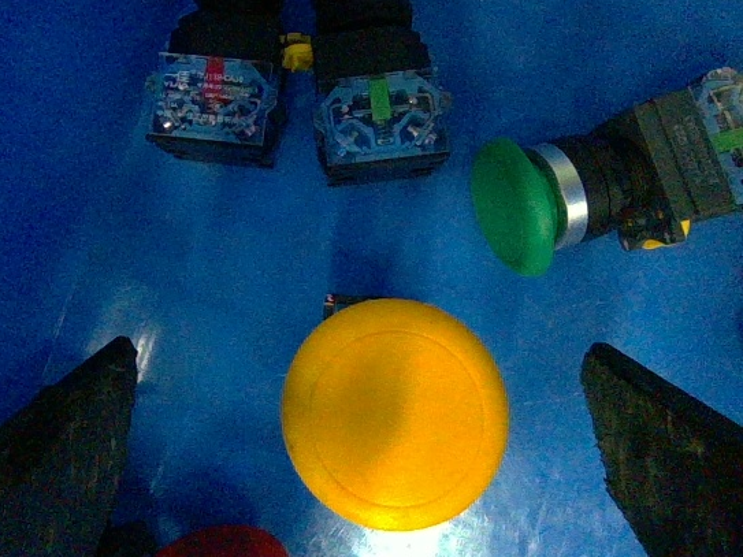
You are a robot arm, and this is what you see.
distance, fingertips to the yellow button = 1.7 cm
